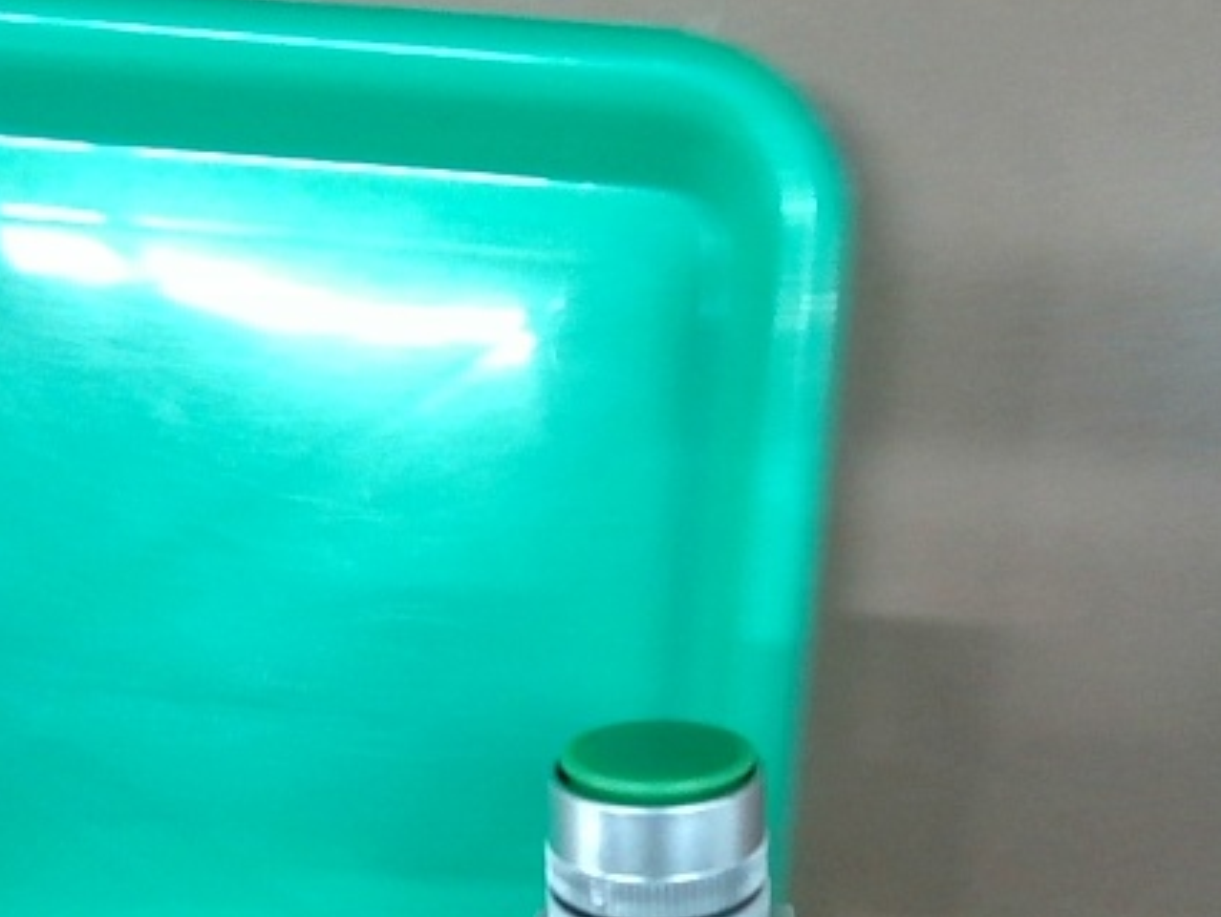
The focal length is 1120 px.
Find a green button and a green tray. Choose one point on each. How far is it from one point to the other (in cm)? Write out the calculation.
Green button: at (631, 760), depth ≈ 13.9 cm
Green tray: at (319, 394), depth ≈ 20.9 cm
Offset across the image ≈ 8.9 cm
Depth offset = 20.9 - 13.9 = 7.0 cm
Straight-line distance = sqrt(offset across the image^2 + depth offset^2) = sqrt(8.9^2 + 7.0^2) = 11.3 cm
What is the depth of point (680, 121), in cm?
17.5
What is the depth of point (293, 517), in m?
0.215
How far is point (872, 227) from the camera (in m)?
0.198
